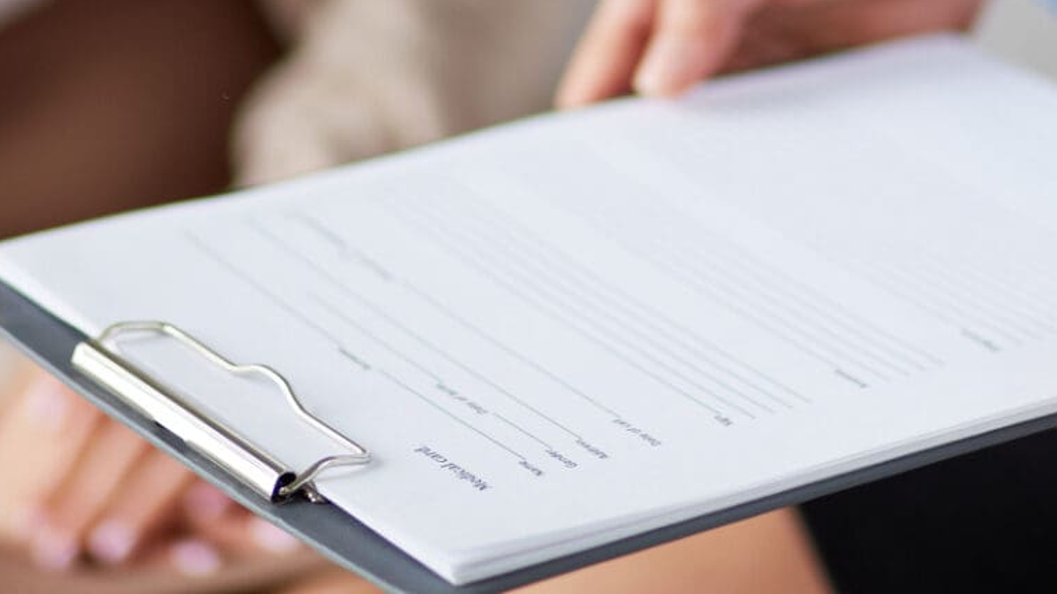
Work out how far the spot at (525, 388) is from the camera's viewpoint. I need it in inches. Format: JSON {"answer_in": 23.7}
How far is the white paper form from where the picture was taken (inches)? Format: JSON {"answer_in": 25.6}
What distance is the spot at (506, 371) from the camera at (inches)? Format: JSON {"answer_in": 24.0}
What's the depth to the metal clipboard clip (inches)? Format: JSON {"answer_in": 22.5}
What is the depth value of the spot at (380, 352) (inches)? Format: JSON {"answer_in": 24.3}
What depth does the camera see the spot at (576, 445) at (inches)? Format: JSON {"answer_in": 22.7}
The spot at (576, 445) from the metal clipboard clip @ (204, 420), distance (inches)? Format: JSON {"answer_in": 3.4}
